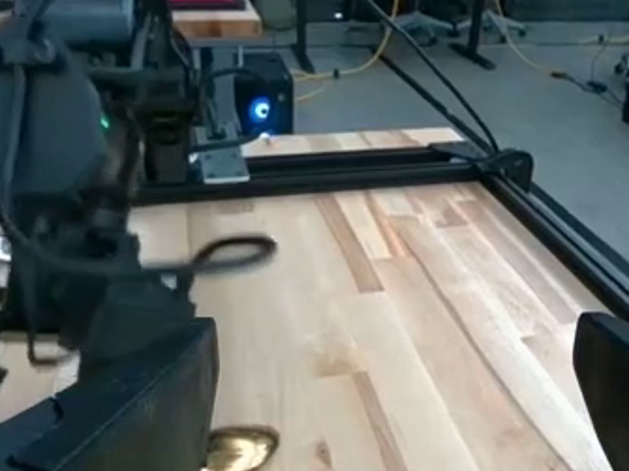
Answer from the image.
Between point x=53, y=462 and point x=622, y=30, what's closest to the camera? Answer: point x=53, y=462
If you stretched a string from point x=248, y=376 straight to point x=622, y=30, how long would it be? A rough figure will do. Answer: 582 cm
Looking at this photo, what's the depth of point x=414, y=12? A rough figure will do. Answer: 502 cm
